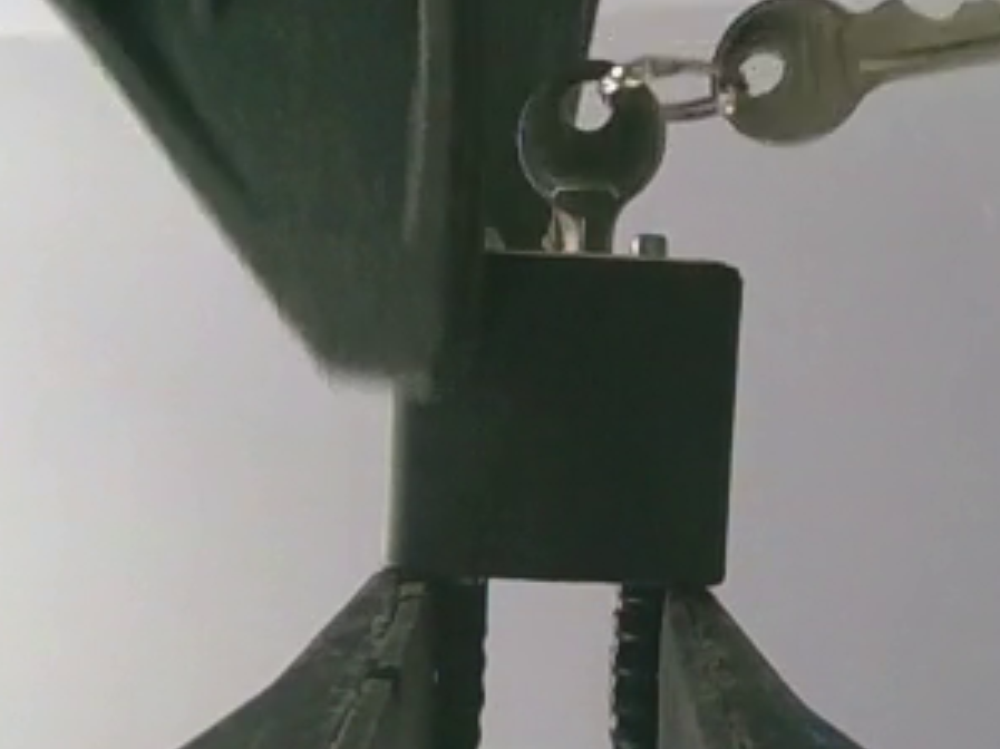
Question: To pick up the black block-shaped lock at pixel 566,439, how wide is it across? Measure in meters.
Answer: Around 0.031 meters, I'd say.

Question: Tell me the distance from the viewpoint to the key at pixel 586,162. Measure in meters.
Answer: Depth: 0.144 meters.

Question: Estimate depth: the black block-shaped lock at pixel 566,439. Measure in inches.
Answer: I'd say 5.3 inches.

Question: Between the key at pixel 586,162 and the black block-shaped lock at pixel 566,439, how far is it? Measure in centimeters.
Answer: Somewhere around 2.9 centimeters.

